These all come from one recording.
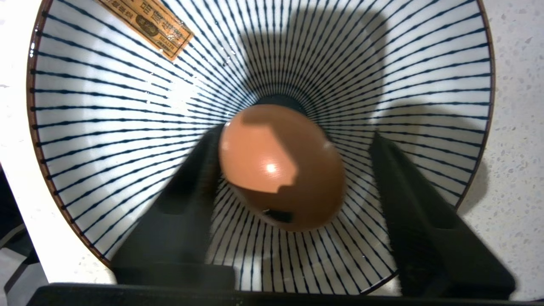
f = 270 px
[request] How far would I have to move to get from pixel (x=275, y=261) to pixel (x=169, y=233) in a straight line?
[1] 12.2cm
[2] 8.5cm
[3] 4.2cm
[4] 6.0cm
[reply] [2] 8.5cm
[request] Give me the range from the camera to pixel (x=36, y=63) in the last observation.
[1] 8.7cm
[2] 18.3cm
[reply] [1] 8.7cm
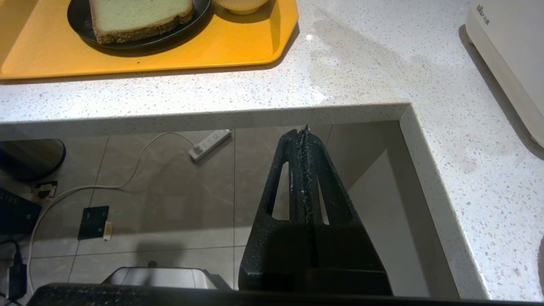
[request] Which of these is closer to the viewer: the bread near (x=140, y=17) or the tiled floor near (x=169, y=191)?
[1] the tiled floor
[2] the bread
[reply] [2] the bread
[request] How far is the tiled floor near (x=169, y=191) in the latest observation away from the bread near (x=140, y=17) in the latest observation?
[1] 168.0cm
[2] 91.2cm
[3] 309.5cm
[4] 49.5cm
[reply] [2] 91.2cm
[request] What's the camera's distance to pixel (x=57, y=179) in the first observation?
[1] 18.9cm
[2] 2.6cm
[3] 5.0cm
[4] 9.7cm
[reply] [4] 9.7cm
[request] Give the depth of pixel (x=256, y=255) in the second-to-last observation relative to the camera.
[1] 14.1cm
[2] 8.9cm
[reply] [1] 14.1cm
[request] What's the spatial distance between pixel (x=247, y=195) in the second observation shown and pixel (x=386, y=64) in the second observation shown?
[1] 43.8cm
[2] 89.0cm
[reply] [2] 89.0cm
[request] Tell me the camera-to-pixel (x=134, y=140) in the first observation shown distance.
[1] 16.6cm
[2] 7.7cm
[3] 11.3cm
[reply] [3] 11.3cm
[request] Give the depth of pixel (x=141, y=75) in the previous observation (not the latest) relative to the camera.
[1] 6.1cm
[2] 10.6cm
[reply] [2] 10.6cm
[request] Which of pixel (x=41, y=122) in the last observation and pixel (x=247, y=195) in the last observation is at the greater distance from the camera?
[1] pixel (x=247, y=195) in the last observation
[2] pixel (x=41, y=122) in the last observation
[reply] [1] pixel (x=247, y=195) in the last observation
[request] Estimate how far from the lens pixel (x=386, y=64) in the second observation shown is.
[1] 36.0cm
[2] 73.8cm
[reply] [1] 36.0cm
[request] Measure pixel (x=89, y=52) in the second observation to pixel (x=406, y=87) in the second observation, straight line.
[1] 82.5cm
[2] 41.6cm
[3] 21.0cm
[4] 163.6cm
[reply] [2] 41.6cm
